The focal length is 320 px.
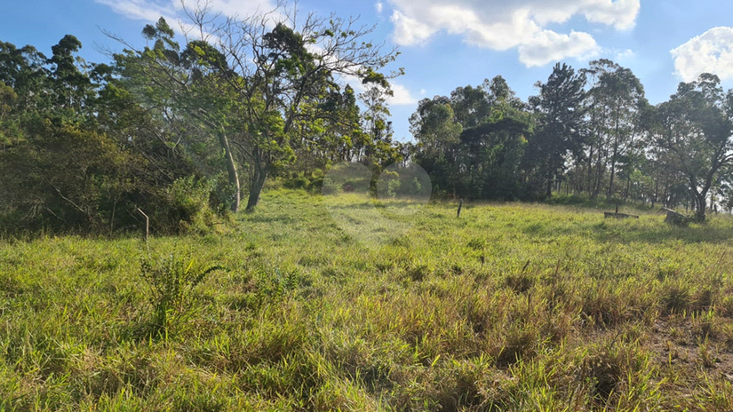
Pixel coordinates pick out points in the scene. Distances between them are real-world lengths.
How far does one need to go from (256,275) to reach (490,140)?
1324 inches

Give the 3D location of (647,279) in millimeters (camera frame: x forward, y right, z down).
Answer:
(4774, 4330, 1130)

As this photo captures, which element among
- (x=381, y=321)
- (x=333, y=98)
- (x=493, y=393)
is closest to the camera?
(x=493, y=393)

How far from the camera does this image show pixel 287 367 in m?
2.37

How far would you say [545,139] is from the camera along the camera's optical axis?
3335 cm

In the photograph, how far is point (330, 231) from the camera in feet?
31.7

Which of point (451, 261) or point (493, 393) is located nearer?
point (493, 393)

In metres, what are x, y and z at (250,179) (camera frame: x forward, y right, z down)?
(21.47, -7.63, -1.73)

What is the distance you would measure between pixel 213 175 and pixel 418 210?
9.82 metres

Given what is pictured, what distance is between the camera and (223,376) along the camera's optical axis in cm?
224

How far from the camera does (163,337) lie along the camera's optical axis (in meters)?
2.66

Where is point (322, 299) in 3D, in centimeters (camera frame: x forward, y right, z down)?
(374, -50, 109)

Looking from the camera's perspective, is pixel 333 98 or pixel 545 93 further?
pixel 545 93

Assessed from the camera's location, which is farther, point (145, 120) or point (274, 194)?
point (274, 194)

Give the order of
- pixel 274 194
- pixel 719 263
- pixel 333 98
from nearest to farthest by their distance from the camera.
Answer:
1. pixel 719 263
2. pixel 333 98
3. pixel 274 194

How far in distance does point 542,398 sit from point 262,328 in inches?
85.4

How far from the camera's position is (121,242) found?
20.9 feet

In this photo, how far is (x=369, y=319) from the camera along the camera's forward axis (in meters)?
2.99

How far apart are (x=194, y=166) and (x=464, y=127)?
34.8 meters

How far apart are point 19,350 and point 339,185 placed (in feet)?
91.6

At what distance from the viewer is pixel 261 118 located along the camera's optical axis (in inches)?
505

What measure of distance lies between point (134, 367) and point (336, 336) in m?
1.40

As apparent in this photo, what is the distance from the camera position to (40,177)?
271 inches
